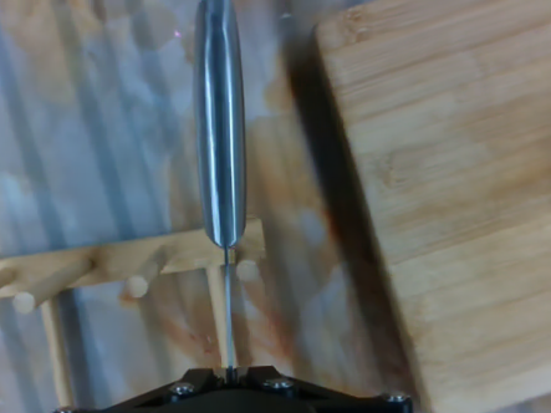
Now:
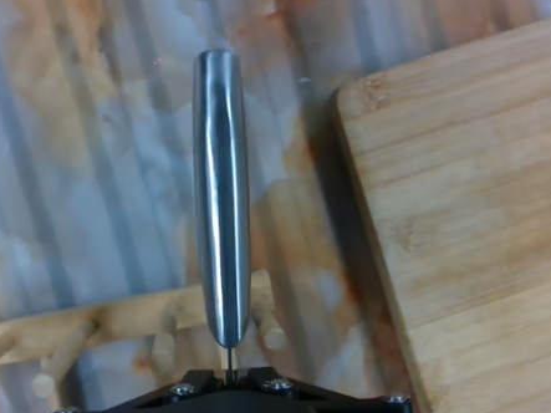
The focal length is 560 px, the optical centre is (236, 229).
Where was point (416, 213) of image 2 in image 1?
[396, 147]
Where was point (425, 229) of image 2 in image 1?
[407, 164]
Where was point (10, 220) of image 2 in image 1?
[1, 156]
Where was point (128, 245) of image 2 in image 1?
[114, 181]
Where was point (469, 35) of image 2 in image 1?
out of view
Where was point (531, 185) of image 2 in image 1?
[517, 119]
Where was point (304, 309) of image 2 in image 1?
[286, 246]
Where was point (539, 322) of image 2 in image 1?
[524, 260]
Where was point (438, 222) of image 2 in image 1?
[420, 156]
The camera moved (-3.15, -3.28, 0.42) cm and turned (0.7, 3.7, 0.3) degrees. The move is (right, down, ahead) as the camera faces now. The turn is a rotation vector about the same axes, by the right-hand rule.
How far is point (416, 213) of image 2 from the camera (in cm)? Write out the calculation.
Match in image 1: (396, 147)
Lens distortion: small
Without the rotation = (396, 147) rotated by (-0.7, -3.7, -0.3) degrees = (357, 155)
Disparity in x = 357 - 416 = -59 px
Pixels from centre = 357 - 236 = 121 px
Depth = (focal length * move right - pixels from centre * move ahead) / disparity = (560 * (-3.15) - 121 * 0.42) / (-59) = (-1764 - 50.82) / (-59) = -1814.82 / (-59) = 30.8 cm
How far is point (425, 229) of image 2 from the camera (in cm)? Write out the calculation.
Match in image 1: (407, 164)
Lens distortion: small
Without the rotation = (407, 164) rotated by (-0.7, -3.7, -0.3) degrees = (368, 171)
Disparity in y = 171 - 229 = -58 px
Pixels from centre = 171 - 229 = -58 px
Depth = (focal length * move down - pixels from centre * move ahead) / disparity = (560 * (-3.28) - (-58) * 0.42) / (-58) = (-1836.8 - (-24.36)) / (-58) = -1812.44 / (-58) = 31.2 cm
